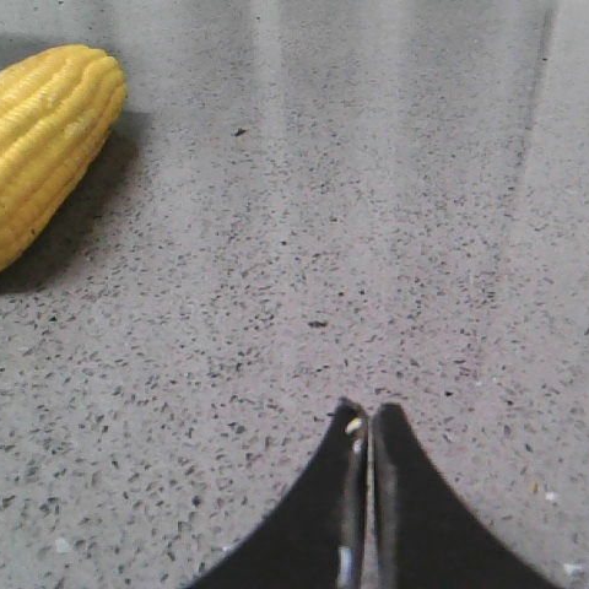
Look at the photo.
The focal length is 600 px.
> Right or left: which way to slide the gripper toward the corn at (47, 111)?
left
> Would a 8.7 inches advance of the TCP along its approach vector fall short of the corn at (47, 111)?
Nope
